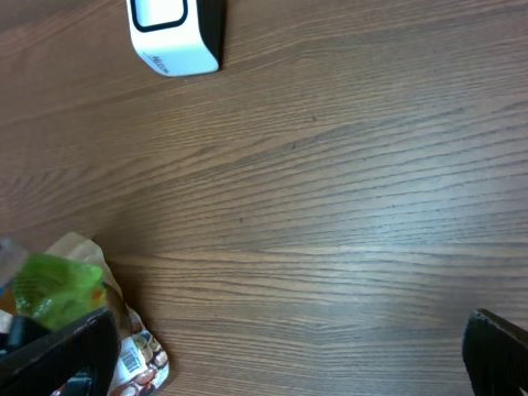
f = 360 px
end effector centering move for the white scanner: 12.0 centimetres to the left; 7.8 centimetres up
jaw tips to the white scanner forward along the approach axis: 33.7 centimetres
